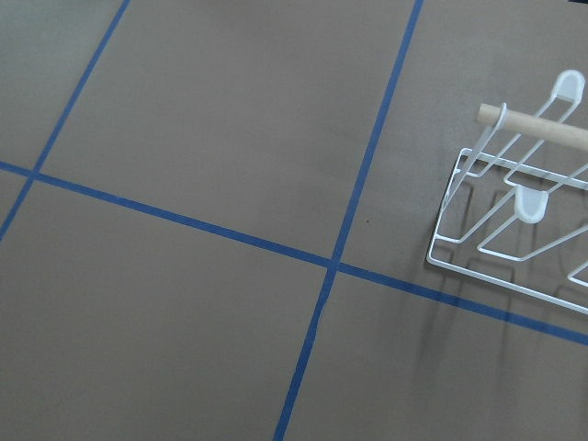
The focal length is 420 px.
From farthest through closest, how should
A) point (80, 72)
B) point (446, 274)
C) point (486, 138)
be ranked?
point (80, 72) → point (446, 274) → point (486, 138)

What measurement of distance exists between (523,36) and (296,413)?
50.2 cm

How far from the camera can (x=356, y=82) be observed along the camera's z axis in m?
0.52

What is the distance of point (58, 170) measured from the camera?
529 millimetres

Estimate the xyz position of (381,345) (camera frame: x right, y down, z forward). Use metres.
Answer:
(0.085, 0.124, 0.416)

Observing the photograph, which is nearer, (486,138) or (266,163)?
(486,138)

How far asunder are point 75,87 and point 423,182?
0.47m

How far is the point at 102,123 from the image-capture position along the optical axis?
21.42 inches

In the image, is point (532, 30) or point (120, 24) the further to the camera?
point (120, 24)

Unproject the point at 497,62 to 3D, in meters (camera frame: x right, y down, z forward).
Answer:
(0.240, -0.187, 0.504)

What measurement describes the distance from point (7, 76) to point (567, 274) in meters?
0.74

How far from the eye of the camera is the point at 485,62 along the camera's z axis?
505mm

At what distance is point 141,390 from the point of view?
1.413ft

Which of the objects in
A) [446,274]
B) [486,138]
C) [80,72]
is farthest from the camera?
[80,72]

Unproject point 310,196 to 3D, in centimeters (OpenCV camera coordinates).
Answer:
(1.8, -2.6, 47.7)

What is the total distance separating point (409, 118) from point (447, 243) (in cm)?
15.5

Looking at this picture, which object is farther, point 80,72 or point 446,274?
point 80,72

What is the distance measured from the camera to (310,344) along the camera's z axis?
425 mm

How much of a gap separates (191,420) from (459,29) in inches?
21.23

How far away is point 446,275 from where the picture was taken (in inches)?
16.96

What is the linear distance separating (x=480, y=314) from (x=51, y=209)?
1.625 feet

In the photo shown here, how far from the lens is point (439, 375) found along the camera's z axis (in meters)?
0.40

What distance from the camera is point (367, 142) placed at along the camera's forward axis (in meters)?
0.49
